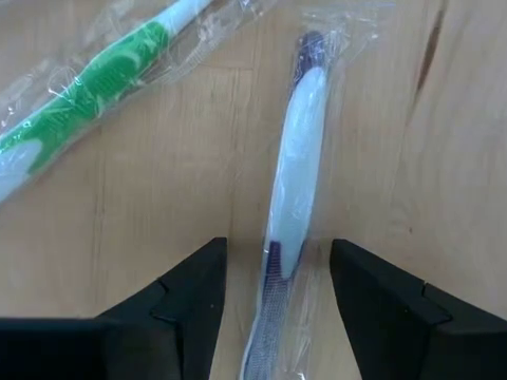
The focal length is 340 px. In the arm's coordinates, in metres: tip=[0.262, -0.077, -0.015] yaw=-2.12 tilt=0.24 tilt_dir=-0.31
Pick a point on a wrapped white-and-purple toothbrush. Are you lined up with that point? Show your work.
Wrapped white-and-purple toothbrush: pixel (292, 201)
Going straight down, the gripper lands at: (278, 253)
Error right in the picture ≈ 0.003 m
Error up in the picture ≈ 0.018 m
Picture right, in the arm's axes = (cos(yaw), sin(yaw)) = (cos(-2.12), sin(-2.12)) = (-0.522, -0.853)
Picture up, in the arm's axes = (-sin(yaw), cos(yaw)) = (0.853, -0.522)
Move = error right · picture right + error up · picture up = 0.003 · (-0.522, -0.853) + 0.018 · (0.853, -0.522) = (0.014, -0.012) m
New position = tip + move = (0.262, -0.077) + (0.014, -0.012) = (0.276, -0.089) m
Length of the move = √(0.014² + (-0.012)²) = 0.018 m
Lined up (within 0.02 m)? 0.018 < 0.02, so yes
